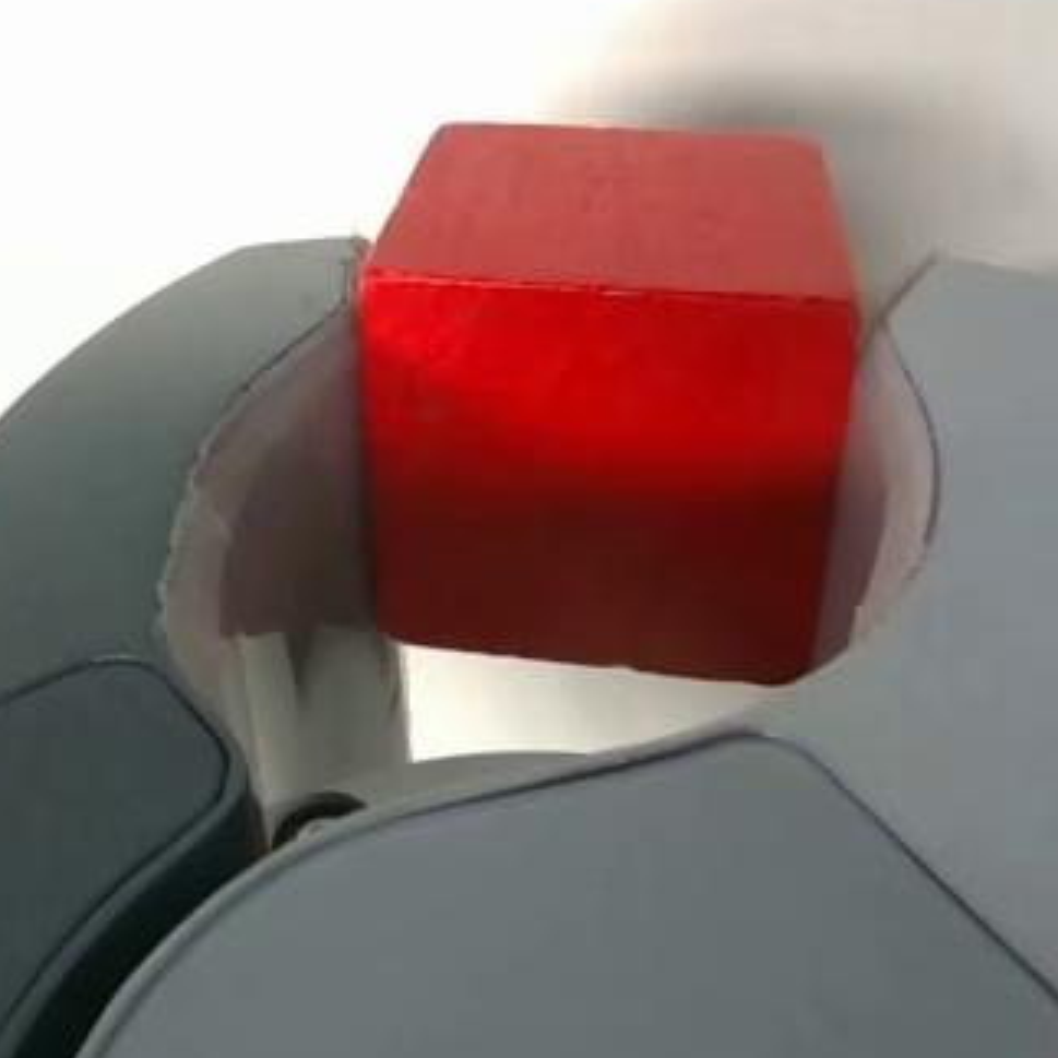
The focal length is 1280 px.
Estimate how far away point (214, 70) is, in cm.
22.8
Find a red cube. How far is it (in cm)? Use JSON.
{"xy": [607, 322], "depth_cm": 10.1}
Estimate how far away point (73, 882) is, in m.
0.07
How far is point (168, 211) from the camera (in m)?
0.24
